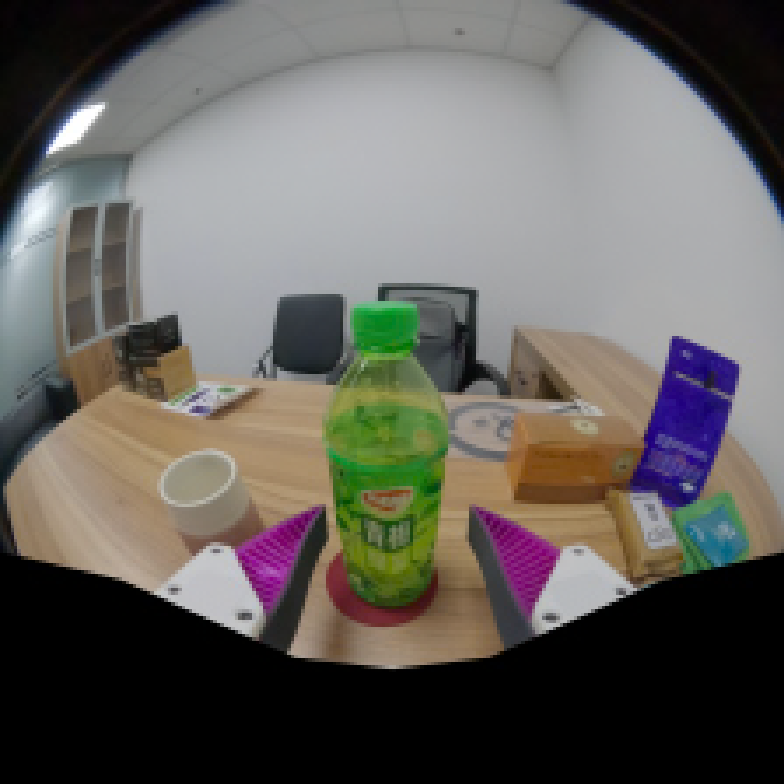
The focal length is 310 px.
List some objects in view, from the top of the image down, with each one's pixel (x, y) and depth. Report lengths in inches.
1. black office chair: [453, 313]; 41.9 in
2. black office chair: [309, 327]; 54.3 in
3. brown wooden box: [173, 372]; 19.4 in
4. green plastic bottle: [386, 421]; 5.0 in
5. brown wooden box: [551, 456]; 10.3 in
6. white cup: [204, 495]; 9.1 in
7. red round coaster: [337, 589]; 7.7 in

